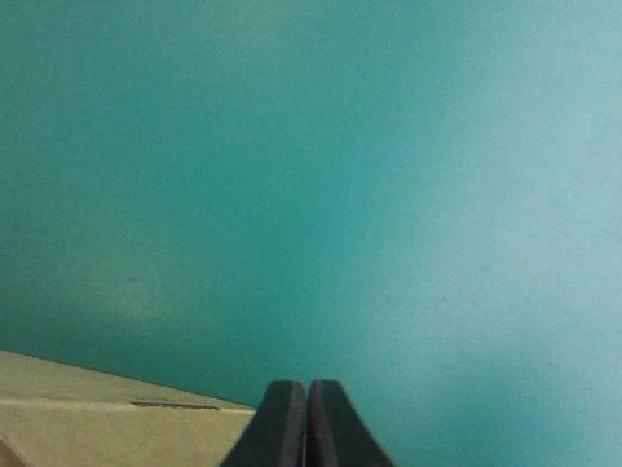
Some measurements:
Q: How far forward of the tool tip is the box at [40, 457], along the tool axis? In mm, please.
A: That'd be 6 millimetres.
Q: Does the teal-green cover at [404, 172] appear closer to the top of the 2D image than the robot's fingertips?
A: Yes.
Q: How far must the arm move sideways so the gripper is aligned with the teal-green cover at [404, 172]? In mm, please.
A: I'd say 47 millimetres right.
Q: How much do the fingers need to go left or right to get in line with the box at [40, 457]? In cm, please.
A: About 5 centimetres left.
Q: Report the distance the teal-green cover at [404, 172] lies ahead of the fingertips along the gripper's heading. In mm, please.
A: 184 millimetres in the pointing direction.
